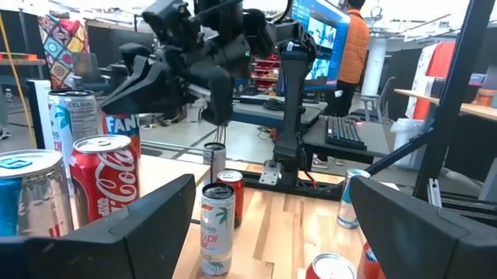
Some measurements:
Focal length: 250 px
Input: Suppose the red Zero can near (x=104, y=160) stays put and the gripper edges right from the camera's view. Does the gap between them shrink?
Output: no
Input: If a depth image from this camera shows near things brighter, would the white-labelled can near (x=218, y=192) appear darker than the pale can near (x=35, y=204)?
Output: yes
Input: If a radar at the camera scanned the scene, which of the white-labelled can near (x=218, y=192) or the red Zero can near (x=104, y=160) would give the shorter echo delay?
Output: the red Zero can
Input: To get the white-labelled can near (x=218, y=192) sliding toward the red Zero can near (x=104, y=160), which side of it do I hit, left or right, camera view?
Output: right
Input: If this photo were flipped left to right, which half would the pale can near (x=35, y=204) appear in, right or left?
Output: right
Input: Which side edge of the image, right or left, would the pale can near (x=35, y=204) reach if pushed sideways along the longest route out?
Output: right
